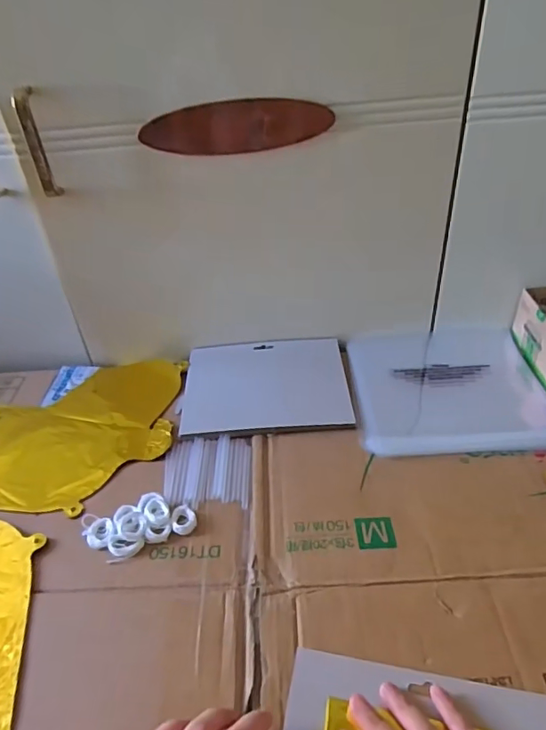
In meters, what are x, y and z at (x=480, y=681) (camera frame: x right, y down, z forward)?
(0.149, 0.227, 0.369)

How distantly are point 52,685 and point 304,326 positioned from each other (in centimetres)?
50.6

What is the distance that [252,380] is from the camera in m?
0.649

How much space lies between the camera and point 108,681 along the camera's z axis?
0.379 metres

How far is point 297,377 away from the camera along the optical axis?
25.56 inches

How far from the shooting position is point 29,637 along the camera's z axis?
1.335 ft

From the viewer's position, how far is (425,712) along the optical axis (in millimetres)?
347

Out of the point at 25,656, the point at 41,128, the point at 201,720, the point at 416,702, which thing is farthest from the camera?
the point at 41,128

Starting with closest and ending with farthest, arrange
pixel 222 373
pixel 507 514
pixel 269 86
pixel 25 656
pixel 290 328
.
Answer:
pixel 25 656
pixel 507 514
pixel 222 373
pixel 290 328
pixel 269 86

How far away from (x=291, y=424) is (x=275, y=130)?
311mm

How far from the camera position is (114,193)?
62.6cm

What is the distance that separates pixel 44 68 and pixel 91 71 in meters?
0.057

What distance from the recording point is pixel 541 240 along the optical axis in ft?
2.264

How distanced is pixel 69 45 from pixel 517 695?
2.398 feet

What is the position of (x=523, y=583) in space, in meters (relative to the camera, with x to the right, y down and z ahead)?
(0.203, 0.178, 0.422)

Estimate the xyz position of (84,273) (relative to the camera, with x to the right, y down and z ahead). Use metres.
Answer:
(-0.229, -0.110, 0.642)

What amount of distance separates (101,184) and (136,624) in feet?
1.536

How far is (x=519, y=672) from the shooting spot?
1.221 ft

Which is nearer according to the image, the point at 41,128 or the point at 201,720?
the point at 201,720

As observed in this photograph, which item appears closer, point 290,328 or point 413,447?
point 413,447

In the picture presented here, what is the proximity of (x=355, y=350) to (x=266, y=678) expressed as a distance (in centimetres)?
43.2

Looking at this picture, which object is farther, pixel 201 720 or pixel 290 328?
pixel 290 328

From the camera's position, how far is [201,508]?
1.643 ft
